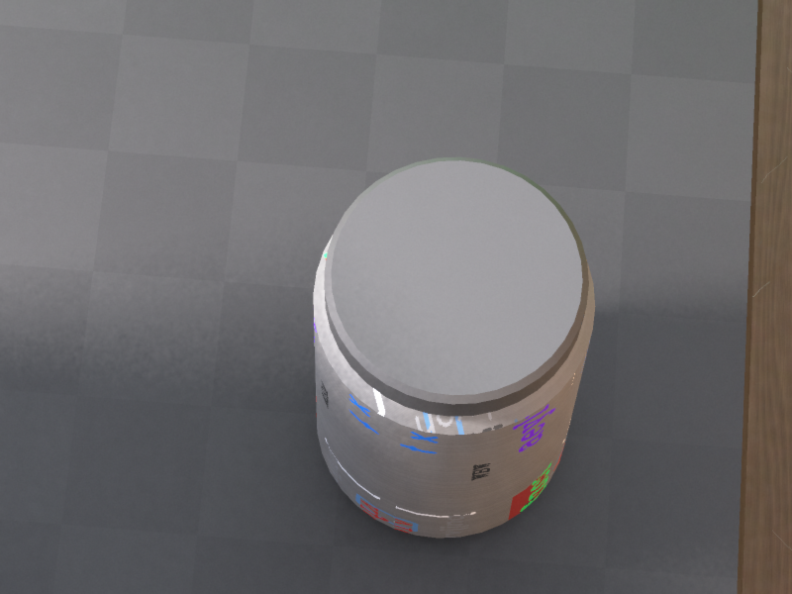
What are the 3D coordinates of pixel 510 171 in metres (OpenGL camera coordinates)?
(0.033, 0.036, -0.816)

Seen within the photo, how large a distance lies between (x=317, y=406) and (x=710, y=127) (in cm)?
18.0

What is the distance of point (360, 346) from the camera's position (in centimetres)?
79.6

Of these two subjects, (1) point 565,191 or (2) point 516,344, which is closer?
(2) point 516,344

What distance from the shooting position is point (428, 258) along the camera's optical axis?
0.806 metres

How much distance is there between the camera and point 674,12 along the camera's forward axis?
3.231ft

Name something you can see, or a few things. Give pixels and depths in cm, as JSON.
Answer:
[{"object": "jar", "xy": [449, 345], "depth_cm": 79.7}]

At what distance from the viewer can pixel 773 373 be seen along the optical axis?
1.588m

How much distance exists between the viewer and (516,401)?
2.635 feet

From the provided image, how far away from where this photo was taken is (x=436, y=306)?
0.801m

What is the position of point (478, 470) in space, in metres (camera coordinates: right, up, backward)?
(0.025, -0.052, -0.844)

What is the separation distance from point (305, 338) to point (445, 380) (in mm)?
153

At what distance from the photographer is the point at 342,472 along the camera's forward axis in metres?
0.897

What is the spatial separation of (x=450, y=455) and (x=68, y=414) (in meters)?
0.161

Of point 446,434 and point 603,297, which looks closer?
point 446,434

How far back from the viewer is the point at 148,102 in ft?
3.179

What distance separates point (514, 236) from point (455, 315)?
0.098 ft
